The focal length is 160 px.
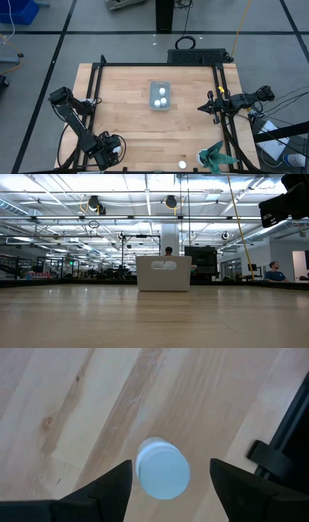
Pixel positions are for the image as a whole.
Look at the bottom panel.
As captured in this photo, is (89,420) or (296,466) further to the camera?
(296,466)

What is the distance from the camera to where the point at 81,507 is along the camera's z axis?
48mm

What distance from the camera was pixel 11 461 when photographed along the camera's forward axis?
0.163 m

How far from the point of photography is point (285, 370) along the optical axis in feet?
0.629

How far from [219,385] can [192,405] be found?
41 millimetres

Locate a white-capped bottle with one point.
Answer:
(162,472)

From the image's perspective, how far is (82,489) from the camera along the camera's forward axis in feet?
0.219

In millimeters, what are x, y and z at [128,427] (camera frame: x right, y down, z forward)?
(-31, -10, 175)

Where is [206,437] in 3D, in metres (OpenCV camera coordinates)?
(0.061, 0.001, 0.188)

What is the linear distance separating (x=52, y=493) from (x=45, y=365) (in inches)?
5.36

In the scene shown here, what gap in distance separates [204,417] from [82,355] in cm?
15.0

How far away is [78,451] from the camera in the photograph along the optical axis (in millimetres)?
171

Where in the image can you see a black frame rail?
[284,445]

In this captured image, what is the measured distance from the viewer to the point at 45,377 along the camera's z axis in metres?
0.159

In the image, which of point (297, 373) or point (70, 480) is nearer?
point (70, 480)

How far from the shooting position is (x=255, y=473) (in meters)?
0.201

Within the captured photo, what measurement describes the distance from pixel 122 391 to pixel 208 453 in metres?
0.124

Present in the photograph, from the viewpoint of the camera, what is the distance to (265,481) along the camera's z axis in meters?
0.070
